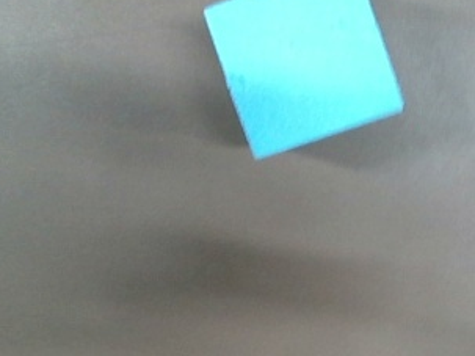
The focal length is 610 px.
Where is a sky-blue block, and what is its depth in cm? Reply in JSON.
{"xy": [311, 77], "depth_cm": 22.4}
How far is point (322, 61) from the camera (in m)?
0.22
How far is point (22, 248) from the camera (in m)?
0.30
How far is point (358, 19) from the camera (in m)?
0.22
